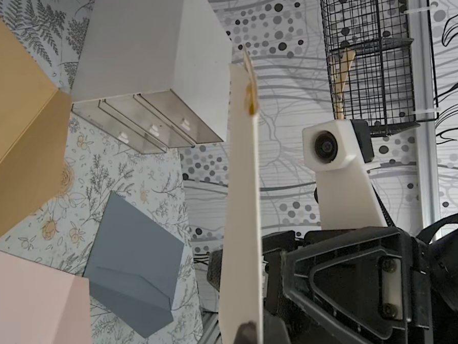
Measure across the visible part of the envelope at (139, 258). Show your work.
Real size: about 14.5 cm
Endpoints: (105, 305), (162, 228)
Size in the image = sqrt((162 - 105)^2 + (305 - 228)^2) = 96 px
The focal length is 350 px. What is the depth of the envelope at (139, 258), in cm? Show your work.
Distance = focal length * real size / size in the image = 350 * 14.5 / 96 = 52.9 cm
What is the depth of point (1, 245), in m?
0.336
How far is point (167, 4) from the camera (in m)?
0.429
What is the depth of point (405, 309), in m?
0.175
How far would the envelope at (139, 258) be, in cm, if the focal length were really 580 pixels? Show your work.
Distance = focal length * real size / size in the image = 580 * 14.5 / 96 = 87.6 cm
